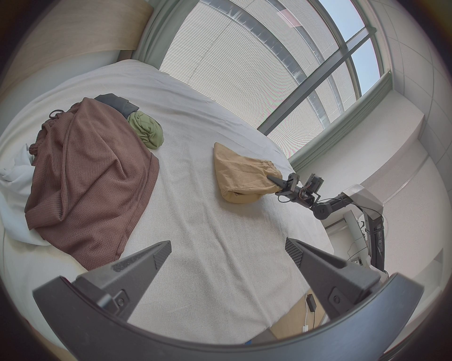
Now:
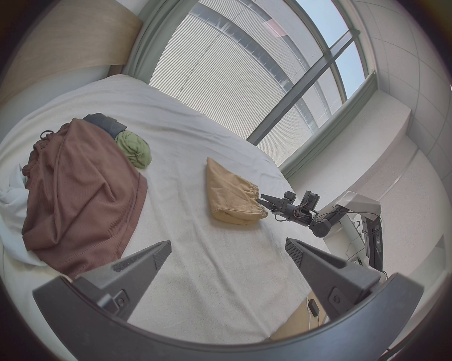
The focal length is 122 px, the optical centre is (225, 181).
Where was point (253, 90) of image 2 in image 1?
[266, 79]
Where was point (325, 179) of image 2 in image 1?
[333, 175]
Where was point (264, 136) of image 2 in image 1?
[275, 127]
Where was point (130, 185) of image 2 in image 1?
[142, 163]
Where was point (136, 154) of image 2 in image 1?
[148, 135]
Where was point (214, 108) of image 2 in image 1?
[225, 96]
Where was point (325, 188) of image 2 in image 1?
[333, 184]
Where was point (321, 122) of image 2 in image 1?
[333, 117]
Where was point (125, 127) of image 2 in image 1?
[137, 107]
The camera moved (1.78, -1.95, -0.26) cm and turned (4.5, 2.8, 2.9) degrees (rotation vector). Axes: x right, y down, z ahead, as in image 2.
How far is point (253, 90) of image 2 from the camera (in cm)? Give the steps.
Match in image 1: (266, 79)
Lens distortion: too large to triangulate
Estimated depth ≈ 113.4 cm
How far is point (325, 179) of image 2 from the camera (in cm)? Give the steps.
Match in image 1: (333, 175)
Lens distortion: too large to triangulate
Estimated depth ≈ 165.8 cm
